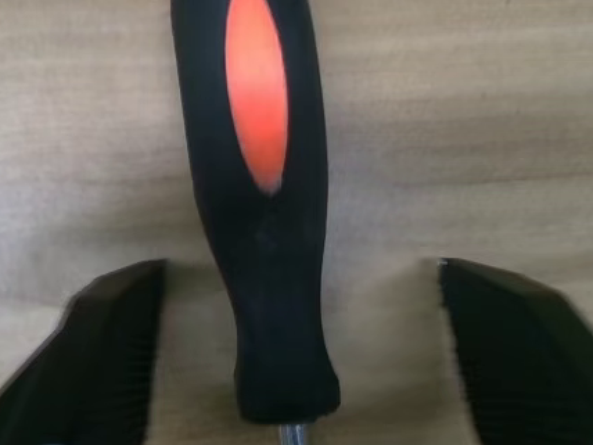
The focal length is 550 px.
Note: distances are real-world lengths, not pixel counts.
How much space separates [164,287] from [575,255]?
3.24 inches

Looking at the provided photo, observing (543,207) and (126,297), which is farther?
(543,207)

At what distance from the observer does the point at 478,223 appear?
111 millimetres

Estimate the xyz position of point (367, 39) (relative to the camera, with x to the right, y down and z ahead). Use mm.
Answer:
(14, -35, 107)

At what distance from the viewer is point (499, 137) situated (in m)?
0.111

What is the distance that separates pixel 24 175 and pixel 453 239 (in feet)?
0.275

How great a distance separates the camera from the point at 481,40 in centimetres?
11.0

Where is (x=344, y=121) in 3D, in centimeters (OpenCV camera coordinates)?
(0.9, -2.0, 10.7)

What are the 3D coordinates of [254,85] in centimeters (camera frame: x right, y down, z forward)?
(-0.7, -2.2, 8.6)

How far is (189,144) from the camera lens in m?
0.092

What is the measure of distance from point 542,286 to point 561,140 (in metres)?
0.042

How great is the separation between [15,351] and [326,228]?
63mm

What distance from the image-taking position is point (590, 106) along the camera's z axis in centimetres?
11.4

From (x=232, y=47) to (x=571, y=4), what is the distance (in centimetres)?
7.3

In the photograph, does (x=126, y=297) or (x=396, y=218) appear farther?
(x=396, y=218)

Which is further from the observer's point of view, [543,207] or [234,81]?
[543,207]

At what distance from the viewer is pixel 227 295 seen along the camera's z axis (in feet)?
0.342

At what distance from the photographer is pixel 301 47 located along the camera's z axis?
3.52 inches

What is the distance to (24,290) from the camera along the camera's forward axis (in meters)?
0.100

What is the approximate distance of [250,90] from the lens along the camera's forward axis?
0.282ft
